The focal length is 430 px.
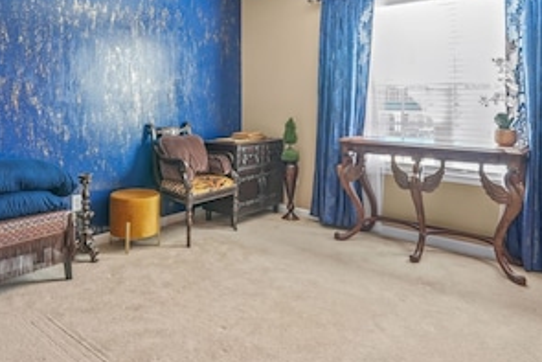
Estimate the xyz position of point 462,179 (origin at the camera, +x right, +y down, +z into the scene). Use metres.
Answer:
(1.58, -0.07, 3.98)

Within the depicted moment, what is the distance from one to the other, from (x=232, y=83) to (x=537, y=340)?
11.8ft

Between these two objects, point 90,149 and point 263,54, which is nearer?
point 90,149

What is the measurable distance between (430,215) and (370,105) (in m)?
1.14

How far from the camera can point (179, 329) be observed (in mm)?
2486

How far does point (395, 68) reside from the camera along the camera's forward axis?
415 centimetres

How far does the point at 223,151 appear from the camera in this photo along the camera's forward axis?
441cm

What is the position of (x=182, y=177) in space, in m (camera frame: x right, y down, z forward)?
(-0.83, -0.06, 3.86)

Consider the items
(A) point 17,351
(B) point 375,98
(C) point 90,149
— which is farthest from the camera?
(B) point 375,98

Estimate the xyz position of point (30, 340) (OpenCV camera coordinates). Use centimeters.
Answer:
(-127, 81, 227)

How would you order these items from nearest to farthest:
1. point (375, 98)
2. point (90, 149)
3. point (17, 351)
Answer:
point (17, 351)
point (90, 149)
point (375, 98)

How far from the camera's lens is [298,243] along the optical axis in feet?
13.2

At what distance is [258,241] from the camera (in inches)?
158

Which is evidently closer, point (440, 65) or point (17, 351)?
point (17, 351)

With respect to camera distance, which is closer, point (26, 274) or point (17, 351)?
point (17, 351)

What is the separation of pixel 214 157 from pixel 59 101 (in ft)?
5.35

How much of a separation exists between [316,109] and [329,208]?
1.03m

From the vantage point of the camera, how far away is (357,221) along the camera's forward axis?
4.29m

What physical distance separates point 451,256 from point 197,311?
2.24 metres

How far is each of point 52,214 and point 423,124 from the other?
3.21 meters

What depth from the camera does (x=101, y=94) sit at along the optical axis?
3.59m

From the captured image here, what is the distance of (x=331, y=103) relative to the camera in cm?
442

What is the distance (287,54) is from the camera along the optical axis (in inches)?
186
